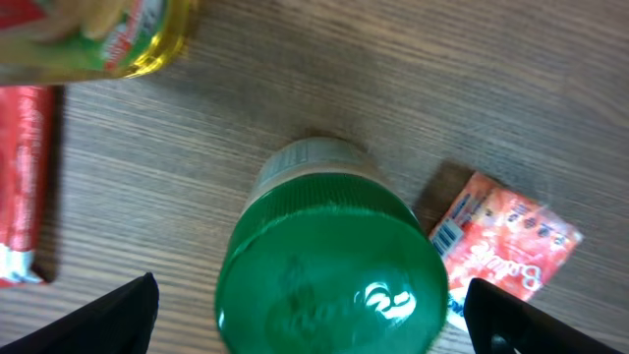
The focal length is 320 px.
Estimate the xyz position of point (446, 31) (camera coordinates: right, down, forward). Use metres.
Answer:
(0.061, -0.065, 0.143)

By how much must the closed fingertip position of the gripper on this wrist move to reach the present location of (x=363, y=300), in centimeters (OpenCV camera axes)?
(1.3, -0.4, -1.6)

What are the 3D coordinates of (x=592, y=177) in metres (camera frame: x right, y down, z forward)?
(0.149, 0.001, 0.167)

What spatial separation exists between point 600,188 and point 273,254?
0.619 ft

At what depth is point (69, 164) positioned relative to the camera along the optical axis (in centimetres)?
15.8

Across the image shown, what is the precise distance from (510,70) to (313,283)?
14.0 cm

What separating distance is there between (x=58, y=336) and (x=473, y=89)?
0.561 ft

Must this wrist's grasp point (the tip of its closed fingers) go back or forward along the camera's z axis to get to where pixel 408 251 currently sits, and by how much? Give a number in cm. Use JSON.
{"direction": "back", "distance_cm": 1.7}

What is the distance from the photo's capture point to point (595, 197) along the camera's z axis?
6.71 inches

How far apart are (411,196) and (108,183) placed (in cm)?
15.6

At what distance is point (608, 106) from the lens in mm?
155

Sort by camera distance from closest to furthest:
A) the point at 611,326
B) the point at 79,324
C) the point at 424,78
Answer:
the point at 79,324 → the point at 424,78 → the point at 611,326

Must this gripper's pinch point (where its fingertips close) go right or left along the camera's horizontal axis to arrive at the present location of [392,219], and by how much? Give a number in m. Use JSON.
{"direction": "right", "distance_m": 0.020}

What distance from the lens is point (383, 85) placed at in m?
0.150

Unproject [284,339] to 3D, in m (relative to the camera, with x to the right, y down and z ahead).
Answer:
(-0.007, 0.042, 0.082)

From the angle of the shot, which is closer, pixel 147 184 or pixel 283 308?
pixel 283 308

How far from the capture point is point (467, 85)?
15.1 cm

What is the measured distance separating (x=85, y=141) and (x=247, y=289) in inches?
5.11

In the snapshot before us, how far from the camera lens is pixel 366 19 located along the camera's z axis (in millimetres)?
141

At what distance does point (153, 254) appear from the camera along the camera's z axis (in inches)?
6.90

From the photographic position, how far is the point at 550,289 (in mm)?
189

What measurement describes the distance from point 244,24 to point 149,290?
4.44 inches

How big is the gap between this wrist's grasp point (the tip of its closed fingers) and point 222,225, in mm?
90

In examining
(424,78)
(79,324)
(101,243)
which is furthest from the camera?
(101,243)

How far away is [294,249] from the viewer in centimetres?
7.6
